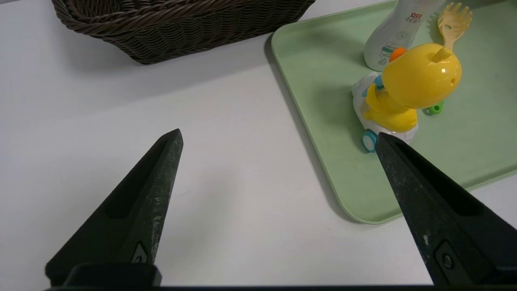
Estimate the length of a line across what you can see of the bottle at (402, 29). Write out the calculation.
Physical size: about 3.8 cm
Endpoints: (386, 17), (414, 39)
Size in the image = sqrt((414 - 386)^2 + (39 - 17)^2) = 36 px
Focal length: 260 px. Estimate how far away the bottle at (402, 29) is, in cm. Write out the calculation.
Depth = focal length * physical size / size in the image = 260 * 3.8 / 36 = 27.4 cm
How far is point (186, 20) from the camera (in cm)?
26.2
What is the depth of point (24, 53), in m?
0.337
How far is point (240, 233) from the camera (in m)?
0.260
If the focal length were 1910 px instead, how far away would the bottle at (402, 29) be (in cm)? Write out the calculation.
Depth = focal length * physical size / size in the image = 1910 * 3.8 / 36 = 201.6 cm
